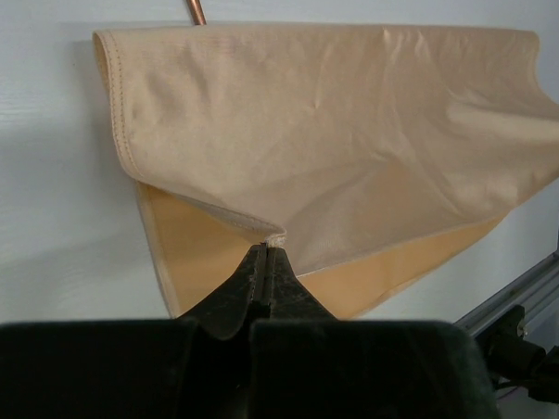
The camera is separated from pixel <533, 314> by 63.0 cm.
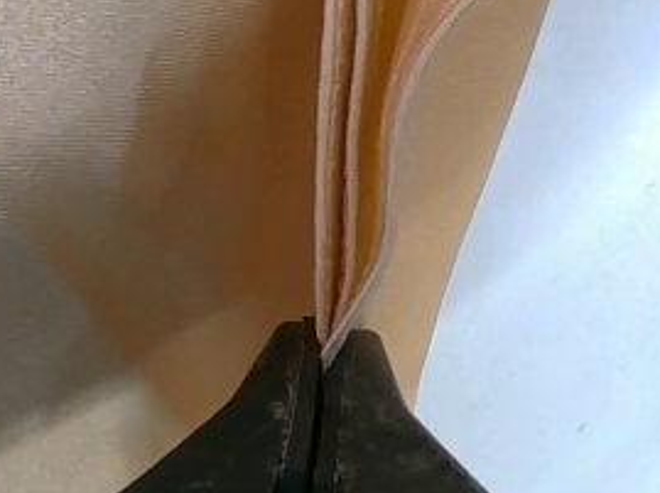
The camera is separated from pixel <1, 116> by 12.1 cm.
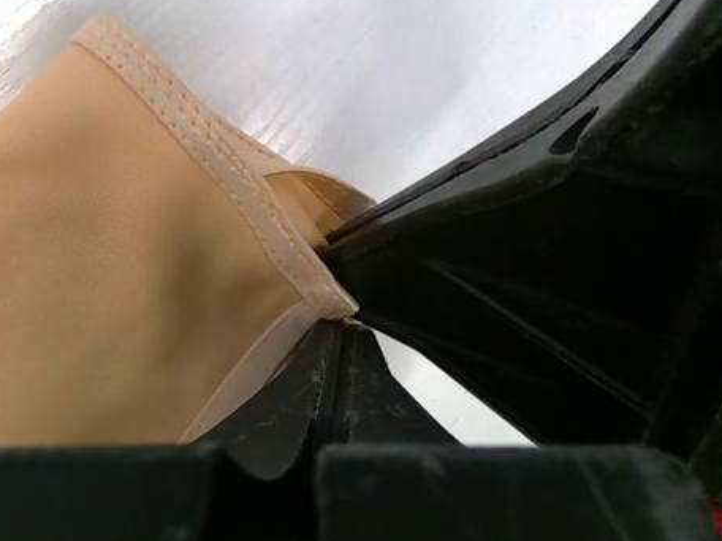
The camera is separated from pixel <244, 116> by 16.3 cm.
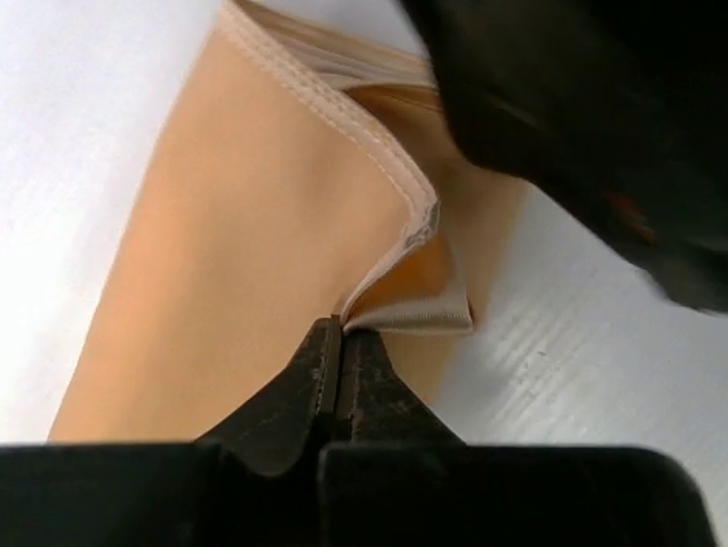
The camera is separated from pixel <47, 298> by 18.8 cm.
